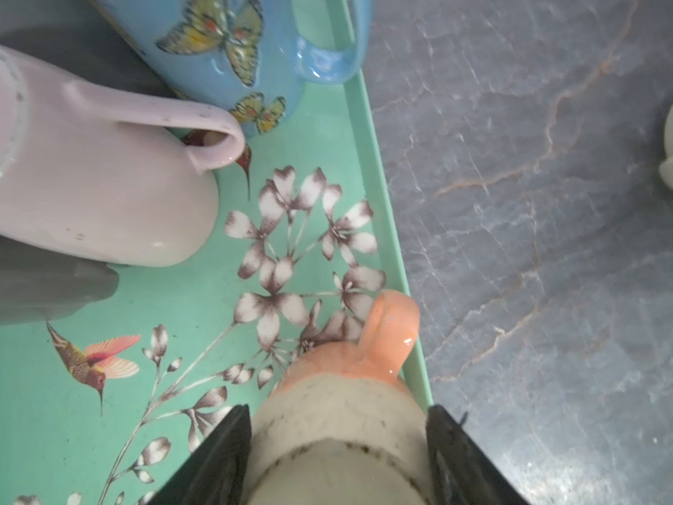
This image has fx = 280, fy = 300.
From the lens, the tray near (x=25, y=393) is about 191 mm away.
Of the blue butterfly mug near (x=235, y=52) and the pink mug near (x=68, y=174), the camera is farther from the blue butterfly mug.
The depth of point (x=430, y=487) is 78 mm.
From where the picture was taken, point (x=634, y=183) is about 181 mm away.
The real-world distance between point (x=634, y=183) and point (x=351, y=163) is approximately 183 mm.
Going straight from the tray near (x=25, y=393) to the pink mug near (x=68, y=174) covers 183 mm.
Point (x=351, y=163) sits 191 mm from the camera.
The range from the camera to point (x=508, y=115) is 190 mm.
